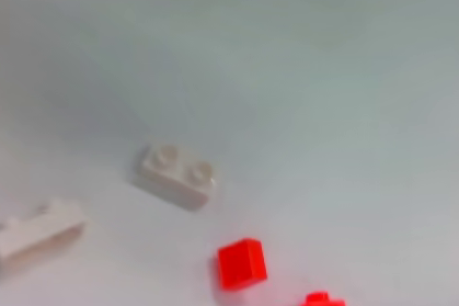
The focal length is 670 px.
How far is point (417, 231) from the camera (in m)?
0.30
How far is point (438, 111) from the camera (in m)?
0.35
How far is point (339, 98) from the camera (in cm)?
33.4
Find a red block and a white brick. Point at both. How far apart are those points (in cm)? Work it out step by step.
Red block: pixel (242, 263), depth ≈ 26.0 cm
White brick: pixel (176, 174), depth ≈ 27.5 cm
Difference across the image ≈ 4.1 cm
Depth difference = 27.5 - 26.0 = 1.5 cm
Distance = √(difference across the image² + depth difference²) = √(4.1² + 1.5²) = 4.4 cm
